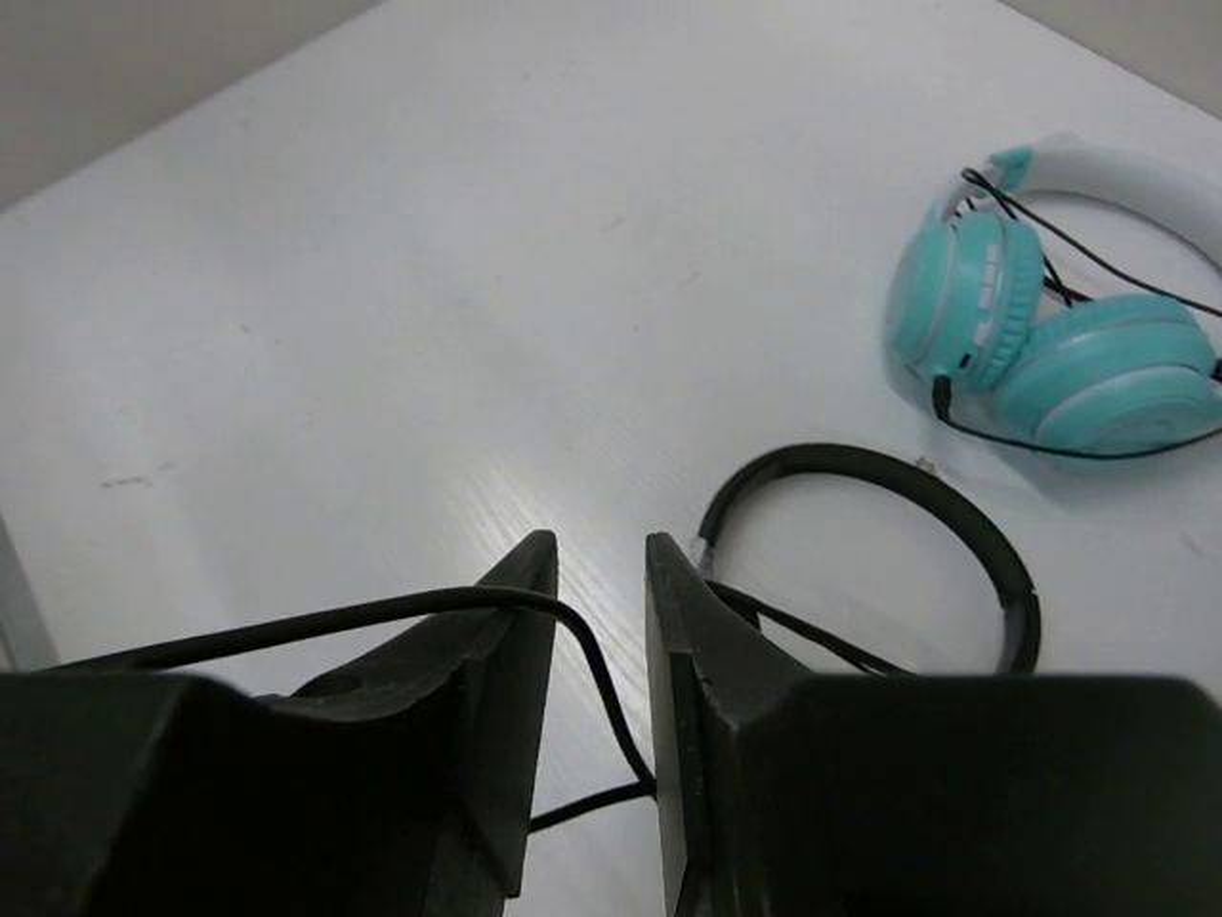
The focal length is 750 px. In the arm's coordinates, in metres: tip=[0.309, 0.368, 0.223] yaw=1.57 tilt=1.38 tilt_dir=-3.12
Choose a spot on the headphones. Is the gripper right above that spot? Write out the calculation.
Headphones: pixel (1104, 381)
Spot straight below the gripper: (667, 721)
Offset right in the picture: about 0.187 m
Offset up in the picture: about 0.118 m
Picture right, in the arm's axes = (cos(yaw), sin(yaw)) = (cos(1.57), sin(1.57)) = (0.001, 1.000)
Picture up, in the arm's axes = (-sin(yaw), cos(yaw)) = (-1.000, 0.001)
Move = offset right * picture right + offset up * picture up = 0.187 * (0.001, 1.000) + 0.118 * (-1.000, 0.001) = (-0.118, 0.187) m
Target = tip + move = (0.309, 0.368) + (-0.118, 0.187) = (0.191, 0.555) m
Distance to move = sqrt((-0.118)^2 + 0.187^2) = 0.221 m
Lined up (within 0.02 m)? 0.221 >= 0.02, so no
